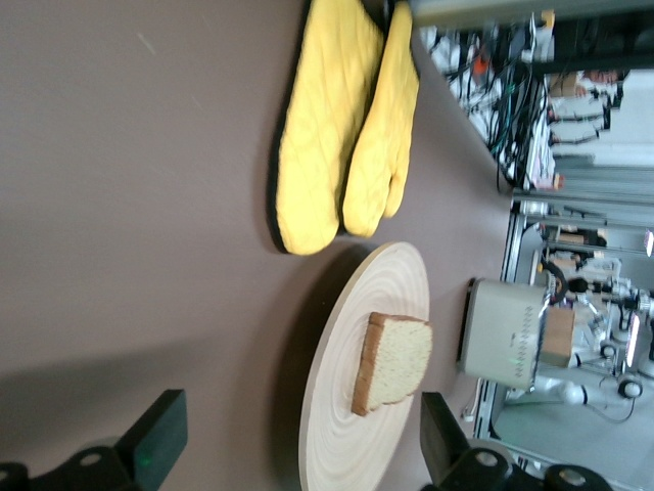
Question: Does the bread sit on the left-hand side of the gripper in this picture? (Y/N)
Answer: N

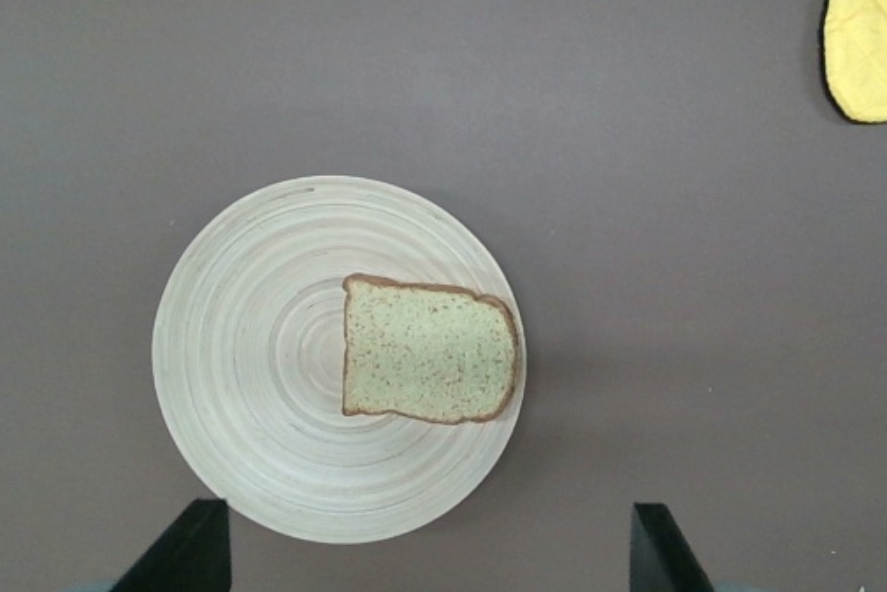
Question: Does the plate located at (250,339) sit on the left-hand side of the gripper in this picture? (Y/N)
Answer: Y

